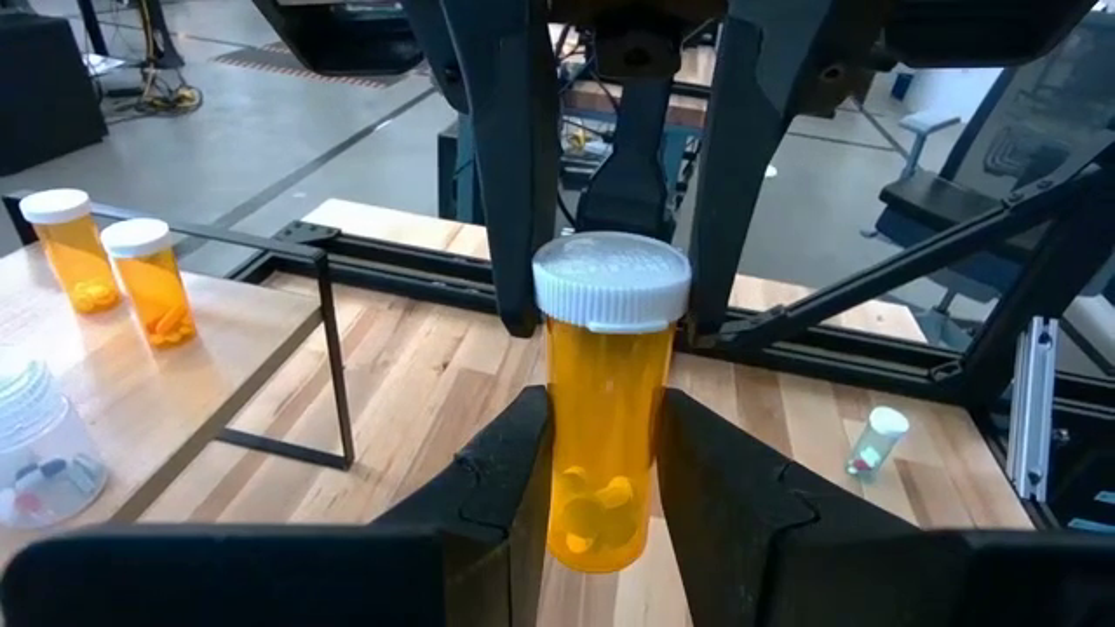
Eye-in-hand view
Operator: If the yellow pill bottle at pixel (610, 276) and the yellow medicine bottle at pixel (136, 241) were towed in a line straight toward the camera, would the yellow pill bottle at pixel (610, 276) be in front?
Robot: yes
Operator: If you ran a tape measure from the lens to each object, which of the yellow pill bottle at pixel (610, 276) or the yellow medicine bottle at pixel (136, 241) would give the smaller reading?
Robot: the yellow pill bottle
Operator: If the yellow medicine bottle at pixel (136, 241) and the yellow pill bottle at pixel (610, 276) swapped places, would the yellow medicine bottle at pixel (136, 241) end up farther left in the picture?
Robot: no
Operator: Is the horizontal gap from the yellow medicine bottle at pixel (136, 241) to the right edge bigger than half the image width?
Robot: yes
